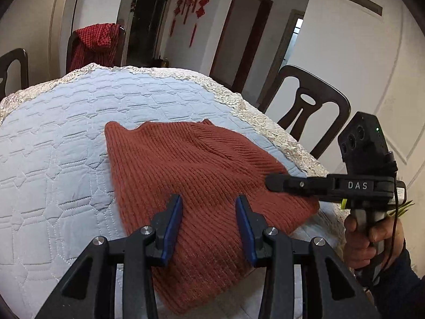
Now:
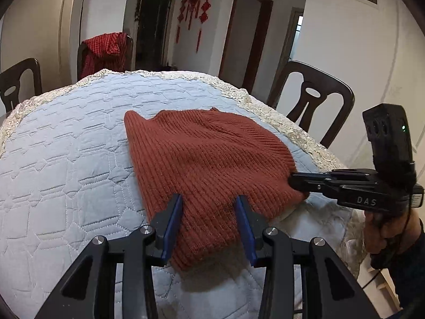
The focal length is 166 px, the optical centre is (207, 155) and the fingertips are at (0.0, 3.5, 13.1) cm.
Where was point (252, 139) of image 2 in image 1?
[246, 162]
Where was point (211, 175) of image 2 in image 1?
[200, 216]
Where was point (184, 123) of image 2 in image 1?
[171, 139]
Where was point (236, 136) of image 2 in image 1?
[228, 160]
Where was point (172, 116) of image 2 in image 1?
[157, 129]
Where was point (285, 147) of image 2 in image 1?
[281, 167]
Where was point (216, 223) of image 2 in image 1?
[211, 270]
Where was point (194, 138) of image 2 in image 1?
[181, 160]
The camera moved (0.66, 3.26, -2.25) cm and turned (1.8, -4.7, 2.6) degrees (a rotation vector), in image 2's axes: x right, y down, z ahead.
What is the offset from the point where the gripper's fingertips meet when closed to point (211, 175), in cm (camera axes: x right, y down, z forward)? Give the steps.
In image 1: (200, 216)
Lens distortion: small
With the camera's turn undone = (200, 216) rotated by (-1.8, 4.7, -2.6) degrees = (217, 222)
Shift in y = 222 − 175 = 47 px
Pixels from centre = 222 − 155 = 67 px
Depth = (focal length × move down − pixels from centre × move ahead) ÷ shift = (166 × 3.26 − 67 × (-2.25)) ÷ 47 = (541.16 − (-150.75)) ÷ 47 = 691.91 ÷ 47 = 14.7 cm
Right of the camera = (x − centre x) × depth ÷ focal length = (211 − 207) × 14.7 ÷ 166 = 0.4 cm
Down from the camera = (y − centre y) × depth ÷ focal length = (175 − 155) × 14.7 ÷ 166 = 1.8 cm
Offset = (right, down, depth) − fingertips = (0.4, 1.8, 14.7) − (0.0, 3.5, 13.1) = (0.4, -1.7, 1.6) cm
Between the fingers? no
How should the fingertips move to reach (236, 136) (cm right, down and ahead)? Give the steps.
In image 1: (228, 160)
Lens distortion: small
With the camera's turn undone = (228, 160) rotated by (-1.8, 4.7, -2.6) degrees = (242, 164)
Shift in y = 164 − 136 = 28 px
Pixels from centre = 164 − 155 = 9 px
Depth = (focal length × move down − pixels from centre × move ahead) ÷ shift = (166 × 3.26 − 9 × (-2.25)) ÷ 28 = (541.16 − (-20.25)) ÷ 28 = 561.41 ÷ 28 = 20.1 cm
Right of the camera = (x − centre x) × depth ÷ focal length = (236 − 207) × 20.1 ÷ 166 = 3.5 cm
Down from the camera = (y − centre y) × depth ÷ focal length = (136 − 155) × 20.1 ÷ 166 = -2.3 cm
Offset = (right, down, depth) − fingertips = (3.5, -2.3, 20.1) − (0.0, 3.5, 13.1) = (3.5, -5.8, 7.0) cm
Between the fingers? no
